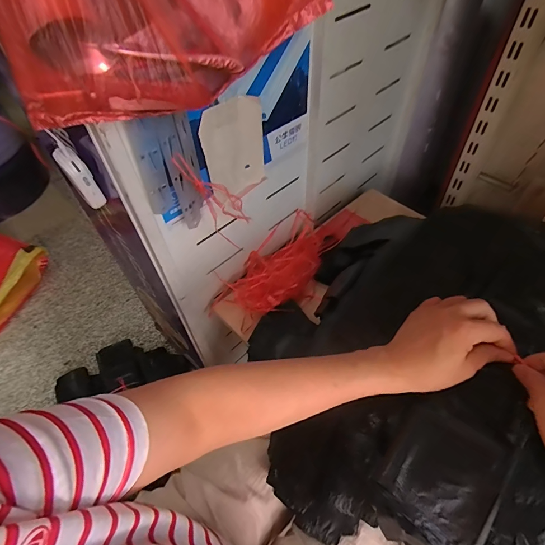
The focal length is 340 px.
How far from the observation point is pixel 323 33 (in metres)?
0.48

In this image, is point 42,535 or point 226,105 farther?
point 226,105

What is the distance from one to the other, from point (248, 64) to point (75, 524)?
0.40m

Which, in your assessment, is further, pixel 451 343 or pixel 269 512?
pixel 269 512

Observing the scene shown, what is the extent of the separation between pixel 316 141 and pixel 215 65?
327 millimetres

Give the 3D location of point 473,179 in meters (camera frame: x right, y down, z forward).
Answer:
(0.528, -0.245, 0.894)

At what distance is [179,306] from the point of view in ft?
1.94

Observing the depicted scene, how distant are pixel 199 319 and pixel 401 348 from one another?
419 mm

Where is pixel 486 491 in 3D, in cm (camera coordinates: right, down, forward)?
(19.4, 19.8, 30.9)

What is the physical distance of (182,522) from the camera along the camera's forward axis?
0.28 m

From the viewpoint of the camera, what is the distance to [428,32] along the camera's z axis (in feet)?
2.22

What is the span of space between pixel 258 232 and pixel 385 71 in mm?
398

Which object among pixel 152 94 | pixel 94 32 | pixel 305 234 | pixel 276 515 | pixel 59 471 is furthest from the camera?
pixel 305 234

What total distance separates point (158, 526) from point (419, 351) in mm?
268

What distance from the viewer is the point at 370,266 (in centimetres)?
51.2

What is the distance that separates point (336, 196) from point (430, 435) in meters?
0.58

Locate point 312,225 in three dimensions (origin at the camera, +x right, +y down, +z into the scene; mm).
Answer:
(90, -107, 768)

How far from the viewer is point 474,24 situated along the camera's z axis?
0.77m

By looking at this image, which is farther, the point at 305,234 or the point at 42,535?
the point at 305,234

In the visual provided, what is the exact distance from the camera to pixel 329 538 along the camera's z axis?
434mm

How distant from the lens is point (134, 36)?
11.12 inches

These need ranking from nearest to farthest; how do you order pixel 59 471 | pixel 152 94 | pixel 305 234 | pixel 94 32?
pixel 59 471 < pixel 94 32 < pixel 152 94 < pixel 305 234

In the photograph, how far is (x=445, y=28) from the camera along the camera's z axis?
72.5 cm
